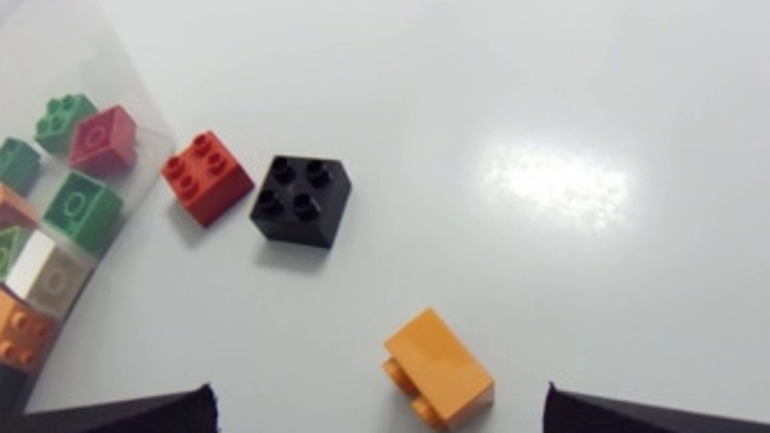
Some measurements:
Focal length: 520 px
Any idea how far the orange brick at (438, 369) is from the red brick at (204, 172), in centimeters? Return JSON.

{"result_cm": 13.9}

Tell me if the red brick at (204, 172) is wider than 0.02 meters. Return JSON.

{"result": true}

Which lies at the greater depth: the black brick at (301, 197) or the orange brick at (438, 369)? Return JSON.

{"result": "black brick"}

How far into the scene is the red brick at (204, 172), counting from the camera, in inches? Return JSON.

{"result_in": 8.8}

